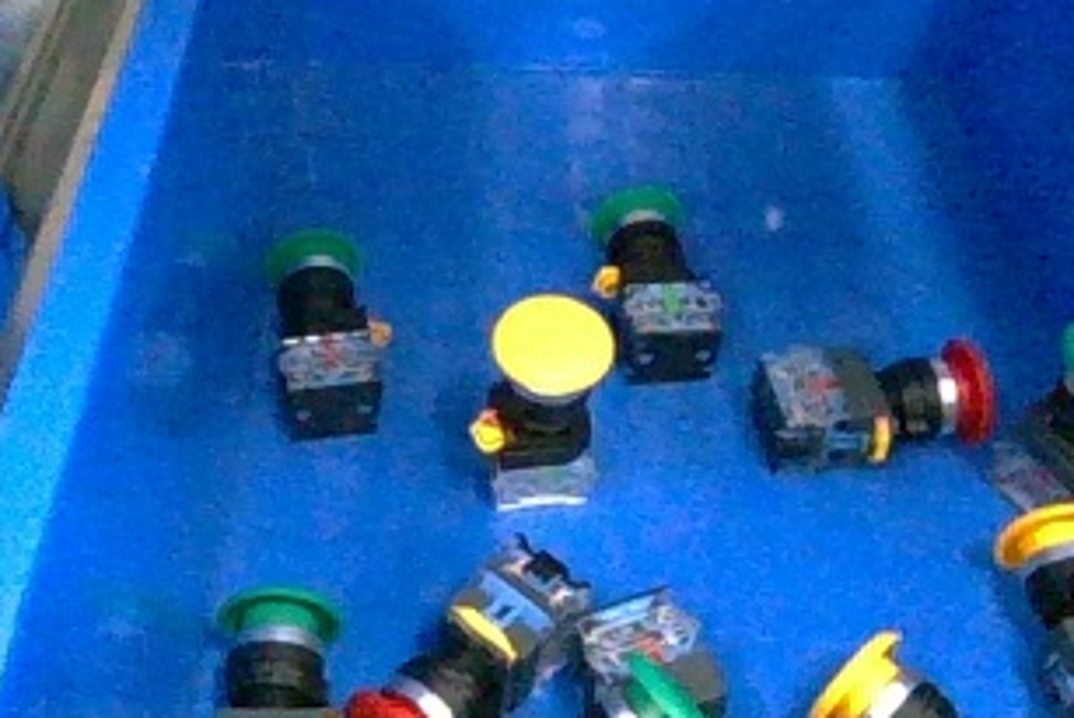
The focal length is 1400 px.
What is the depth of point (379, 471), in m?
0.51
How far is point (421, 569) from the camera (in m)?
0.47
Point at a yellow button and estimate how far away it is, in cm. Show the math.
Position in the image: (550, 344)
Endpoints: (491, 346), (613, 346)
Size in the image = 613 - 491 = 122 px
Actual size ≈ 4.2 cm
Distance from the camera = focal length × actual size / size in the image = 1400 × 4.2 / 122 = 48.2 cm
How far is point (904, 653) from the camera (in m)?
0.44
